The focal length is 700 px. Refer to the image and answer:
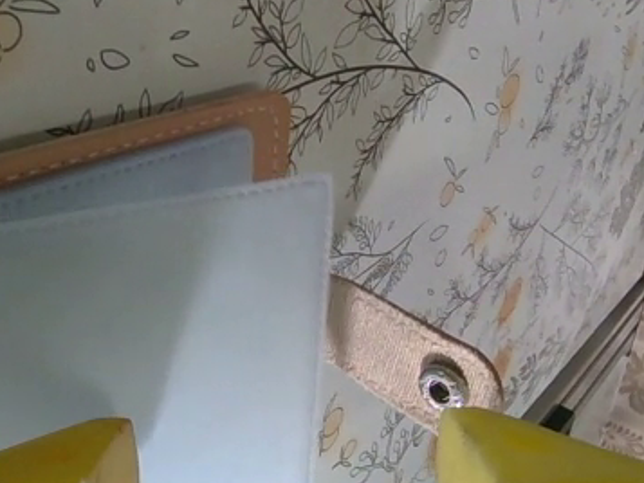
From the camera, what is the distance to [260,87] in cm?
12.7

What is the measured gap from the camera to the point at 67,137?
3.76 inches

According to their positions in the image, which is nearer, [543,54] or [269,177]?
[269,177]

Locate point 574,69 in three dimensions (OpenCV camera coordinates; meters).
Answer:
(0.096, -0.066, 0.270)

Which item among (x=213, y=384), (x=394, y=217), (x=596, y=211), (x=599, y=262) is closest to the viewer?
(x=213, y=384)

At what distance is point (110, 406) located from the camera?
0.106m

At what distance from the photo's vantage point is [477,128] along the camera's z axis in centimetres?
21.4

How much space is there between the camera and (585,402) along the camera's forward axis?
0.541 metres

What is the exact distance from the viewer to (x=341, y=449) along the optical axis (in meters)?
0.212

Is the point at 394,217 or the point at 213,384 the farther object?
the point at 394,217

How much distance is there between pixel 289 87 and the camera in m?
0.133

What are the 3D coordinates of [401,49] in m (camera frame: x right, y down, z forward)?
(0.018, -0.045, 0.163)

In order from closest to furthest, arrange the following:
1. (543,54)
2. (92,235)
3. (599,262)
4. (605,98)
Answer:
(92,235), (543,54), (605,98), (599,262)

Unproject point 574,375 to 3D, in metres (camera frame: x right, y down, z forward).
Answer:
(0.162, 0.086, 0.471)

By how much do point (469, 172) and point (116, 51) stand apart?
14.4 cm

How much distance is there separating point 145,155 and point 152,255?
1.4cm

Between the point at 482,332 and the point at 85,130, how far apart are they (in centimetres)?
21.6

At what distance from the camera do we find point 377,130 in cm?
16.6

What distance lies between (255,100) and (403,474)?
0.187 meters

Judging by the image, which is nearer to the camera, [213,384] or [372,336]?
[213,384]

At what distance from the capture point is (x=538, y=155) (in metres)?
0.270

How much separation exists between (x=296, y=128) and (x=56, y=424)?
71 millimetres

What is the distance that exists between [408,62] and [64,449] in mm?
121
